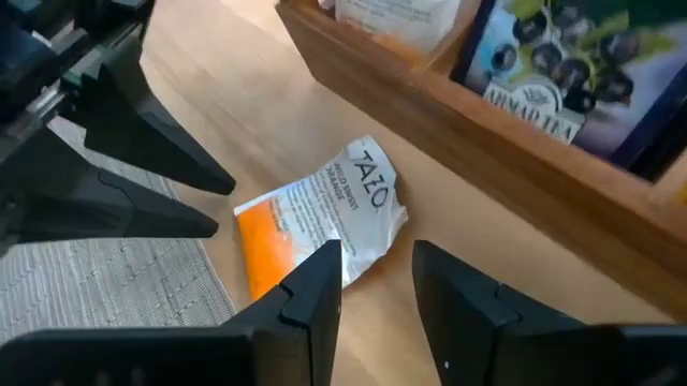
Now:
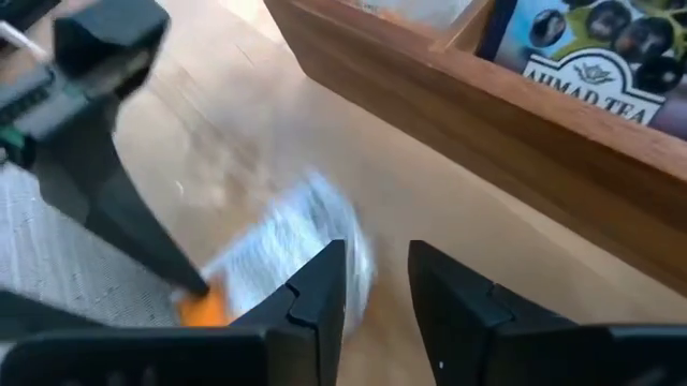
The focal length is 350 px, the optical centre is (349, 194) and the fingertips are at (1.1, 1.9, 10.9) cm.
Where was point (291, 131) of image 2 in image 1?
[303, 123]
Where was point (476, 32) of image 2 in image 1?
[451, 56]
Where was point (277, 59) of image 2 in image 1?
[288, 61]
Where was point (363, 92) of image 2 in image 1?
[360, 97]
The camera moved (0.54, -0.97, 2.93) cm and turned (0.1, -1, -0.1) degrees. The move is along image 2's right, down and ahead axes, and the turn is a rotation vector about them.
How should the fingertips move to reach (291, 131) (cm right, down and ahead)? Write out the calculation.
In image 1: (303, 123)
Lens distortion: small
Corrected for the turn = (303, 123) rotated by (-0.1, 1, 0.1) degrees = (309, 124)
Shift in x = 309 − 291 = 18 px
Pixels from centre = 309 − 349 = -40 px
Depth = (focal length × move right − pixels from centre × move ahead) ÷ shift = (350 × 0.54 − (-40) × 2.93) ÷ 18 = (189 − (-117.2)) ÷ 18 = 306.2 ÷ 18 = 17.0 cm
Right of the camera = (x − centre x) × depth ÷ focal length = (291 − 349) × 17.0 ÷ 350 = -2.8 cm
Down from the camera = (y − centre y) × depth ÷ focal length = (131 − 194) × 17.0 ÷ 350 = -3.1 cm
Offset = (right, down, depth) − fingertips = (-2.8, -3.1, 17.0) − (1.1, 1.9, 10.9) = (-3.9, -5.0, 6.1) cm
If I closed now, would that point be between the fingertips? no
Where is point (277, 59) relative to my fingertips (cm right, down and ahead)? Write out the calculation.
In image 1: (288, 61)
Lens distortion: small
Corrected for the turn = (288, 61) rotated by (-0.1, 1, 0.1) degrees = (295, 62)
Shift in x = 295 − 277 = 18 px
Pixels from centre = 295 − 349 = -54 px
Depth = (focal length × move right − pixels from centre × move ahead) ÷ shift = (350 × 0.54 − (-54) × 2.93) ÷ 18 = (189 − (-158.22)) ÷ 18 = 347.22 ÷ 18 = 19.3 cm
Right of the camera = (x − centre x) × depth ÷ focal length = (277 − 349) × 19.3 ÷ 350 = -4.0 cm
Down from the camera = (y − centre y) × depth ÷ focal length = (59 − 194) × 19.3 ÷ 350 = -7.4 cm
Offset = (right, down, depth) − fingertips = (-4.0, -7.4, 19.3) − (1.1, 1.9, 10.9) = (-5.1, -9.3, 8.4) cm
If I closed now, would that point be between the fingertips? no
